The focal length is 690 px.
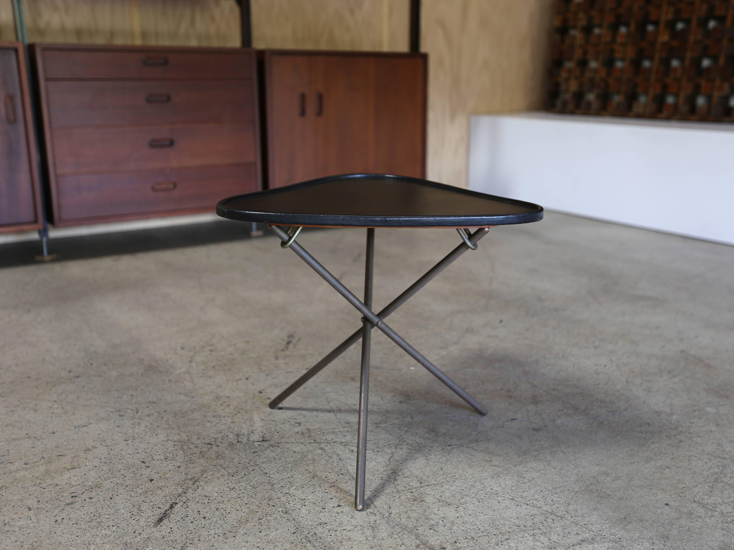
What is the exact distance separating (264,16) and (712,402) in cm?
304

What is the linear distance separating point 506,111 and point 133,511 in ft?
13.5

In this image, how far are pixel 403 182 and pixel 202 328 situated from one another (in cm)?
92

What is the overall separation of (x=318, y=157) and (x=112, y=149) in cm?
104

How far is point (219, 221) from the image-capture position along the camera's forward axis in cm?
394

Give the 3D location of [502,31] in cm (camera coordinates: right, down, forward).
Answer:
(92, -165, 467)

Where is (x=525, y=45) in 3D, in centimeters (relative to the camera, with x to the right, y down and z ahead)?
(111, -161, 483)

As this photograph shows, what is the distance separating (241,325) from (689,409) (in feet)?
4.48

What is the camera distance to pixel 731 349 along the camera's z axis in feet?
6.93

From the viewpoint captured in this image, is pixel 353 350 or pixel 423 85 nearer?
pixel 353 350

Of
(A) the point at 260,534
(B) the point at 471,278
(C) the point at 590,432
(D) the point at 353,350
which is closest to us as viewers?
(A) the point at 260,534

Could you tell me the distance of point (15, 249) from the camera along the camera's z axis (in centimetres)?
330

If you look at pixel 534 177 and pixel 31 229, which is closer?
pixel 31 229

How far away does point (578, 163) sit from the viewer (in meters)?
3.94

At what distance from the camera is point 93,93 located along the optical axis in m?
3.06

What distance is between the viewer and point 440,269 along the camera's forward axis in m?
1.46

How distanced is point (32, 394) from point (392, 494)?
1031 mm

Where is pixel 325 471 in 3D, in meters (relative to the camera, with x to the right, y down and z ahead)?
(-0.09, 0.42, 1.47)

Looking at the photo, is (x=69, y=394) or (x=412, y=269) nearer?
(x=69, y=394)

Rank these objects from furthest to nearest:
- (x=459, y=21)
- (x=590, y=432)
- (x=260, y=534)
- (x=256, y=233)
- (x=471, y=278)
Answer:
(x=459, y=21) → (x=256, y=233) → (x=471, y=278) → (x=590, y=432) → (x=260, y=534)

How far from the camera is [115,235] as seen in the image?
358 centimetres

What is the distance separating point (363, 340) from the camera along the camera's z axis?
1493mm

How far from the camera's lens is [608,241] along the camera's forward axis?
11.4 ft
